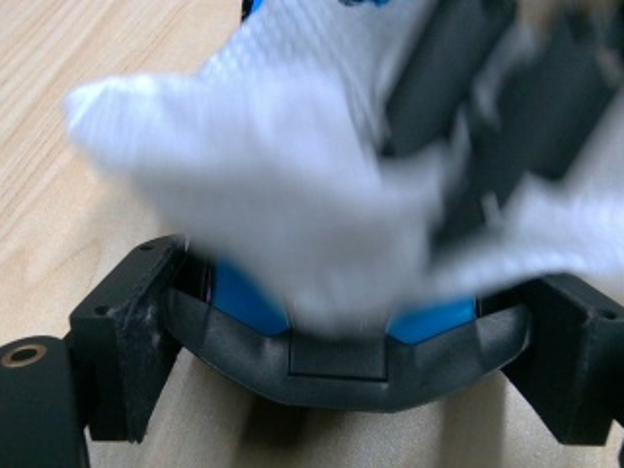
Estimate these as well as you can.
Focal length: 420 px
Camera distance of the spot at <209, 26>?
a. 17 cm b. 8 cm c. 36 cm
Answer: a.
Estimate the distance between the camera and the spot at <314, 51>.
a. 6 cm b. 4 cm
Answer: a.
How much distance separates the camera from the white wipe at <289, 184>?
a. 6 cm b. 1 cm c. 3 cm d. 13 cm
Answer: a.
How far back from the lens is the spot at <433, 287>?
a. 1 cm b. 4 cm c. 2 cm d. 7 cm
Answer: d.
What's the length of the vector from the spot at <441, 291> to the spot at <209, 26>?
a. 21 cm b. 15 cm
Answer: b.
From the camera, how far is the spot at <61, 172>?
a. 7 cm b. 4 cm c. 14 cm d. 2 cm
Answer: c.
Does the gap between the lens and the spot at <34, 88> exceed 30 cm?
a. Yes b. No
Answer: b.
